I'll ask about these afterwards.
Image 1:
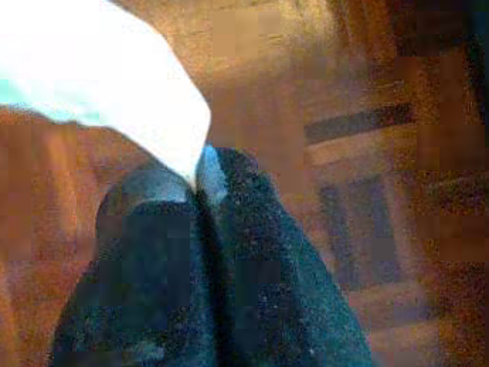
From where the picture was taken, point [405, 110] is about 0.68 m away.
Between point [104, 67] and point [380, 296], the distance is 0.65 m.
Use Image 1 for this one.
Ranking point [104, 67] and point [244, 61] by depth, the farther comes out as point [244, 61].
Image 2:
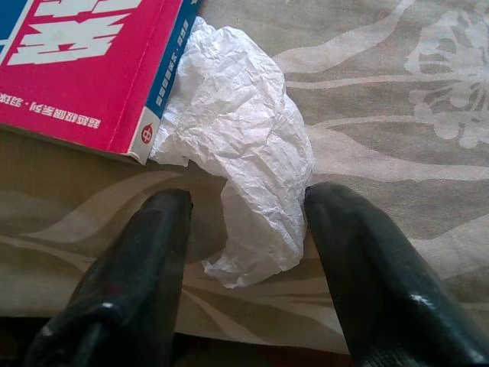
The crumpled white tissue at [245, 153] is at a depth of 0.09 m.
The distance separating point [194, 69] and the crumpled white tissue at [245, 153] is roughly 0.04 m.
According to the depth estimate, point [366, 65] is 0.12 m from the camera.
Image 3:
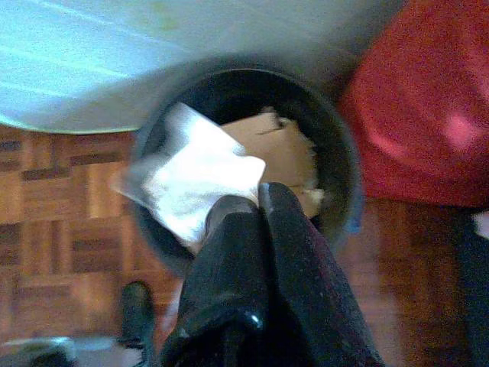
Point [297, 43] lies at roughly 0.44 m from the camera.
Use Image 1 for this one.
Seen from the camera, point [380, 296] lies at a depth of 0.69 m.
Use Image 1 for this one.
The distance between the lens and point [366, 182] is 0.68 m.
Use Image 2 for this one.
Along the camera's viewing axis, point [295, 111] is 0.11 m out.
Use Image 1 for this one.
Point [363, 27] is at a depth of 0.66 m.
